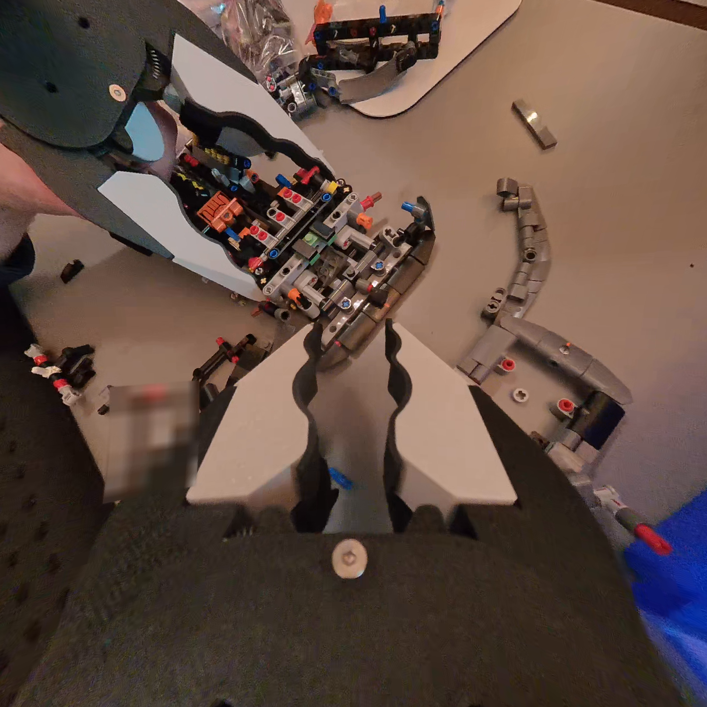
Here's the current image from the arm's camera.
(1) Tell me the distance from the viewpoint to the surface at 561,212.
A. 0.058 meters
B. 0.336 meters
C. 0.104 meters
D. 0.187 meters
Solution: D
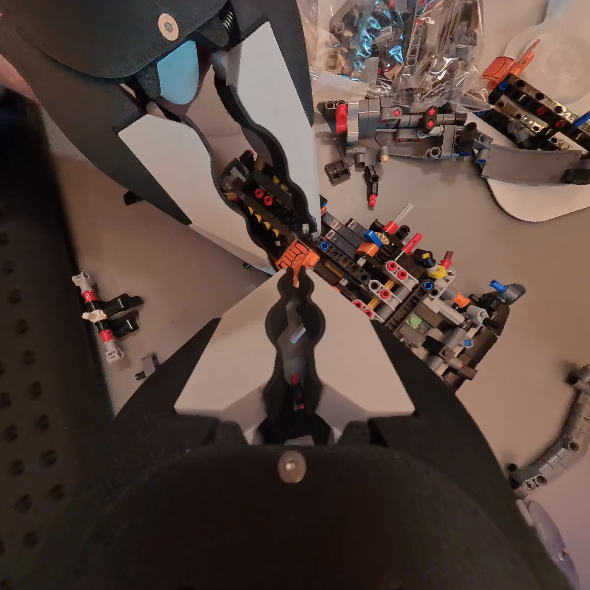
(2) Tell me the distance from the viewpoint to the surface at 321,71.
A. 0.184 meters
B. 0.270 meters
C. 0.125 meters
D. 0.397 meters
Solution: A
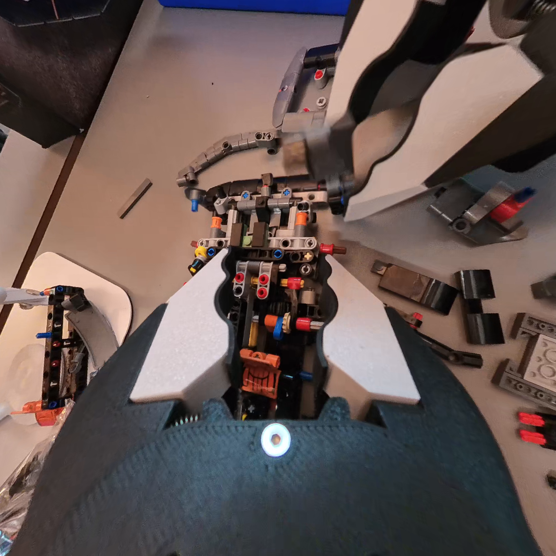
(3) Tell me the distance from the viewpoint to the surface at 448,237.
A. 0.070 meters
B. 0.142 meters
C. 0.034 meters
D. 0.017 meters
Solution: B
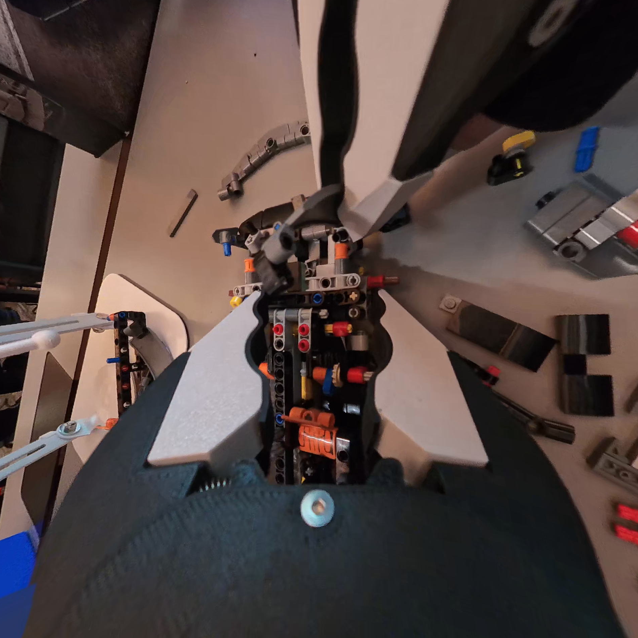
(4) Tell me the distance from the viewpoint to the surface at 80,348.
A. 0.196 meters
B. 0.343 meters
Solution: B
